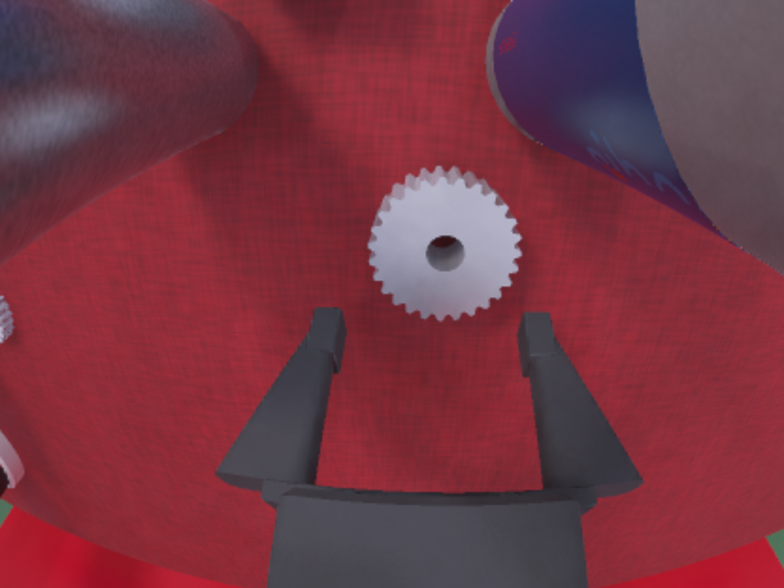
<question>How far in front of the tool tip does the gear at <447, 264> sit along the gripper's pointing direction, ignoring sideways offset?</question>
<answer>0.8 centimeters.</answer>
<question>How far in front of the tool tip does the surface at <191, 298> sit along the gripper's pointing direction, ignoring sideways offset?</question>
<answer>1.1 centimeters.</answer>
<question>How far in front of the tool tip does the surface at <264, 25> sit along the gripper's pointing direction, ignoring sideways offset?
A) 16.2 centimeters
B) 2.7 centimeters
C) 9.0 centimeters
D) 5.0 centimeters</question>
<answer>D)</answer>
<question>How far in front of the tool tip does the surface at <389, 330> sit along the gripper's pointing direction, ignoring sideways offset?</question>
<answer>1.0 centimeters.</answer>
<question>how far from the cup at <51, 108> are the gripper tips right now
A) 21.2 centimeters
B) 12.4 centimeters</question>
<answer>B)</answer>
<question>What's the sideways correction so the jaws line up with the gear at <447, 264>?</question>
<answer>Right: 0.5 centimeters.</answer>
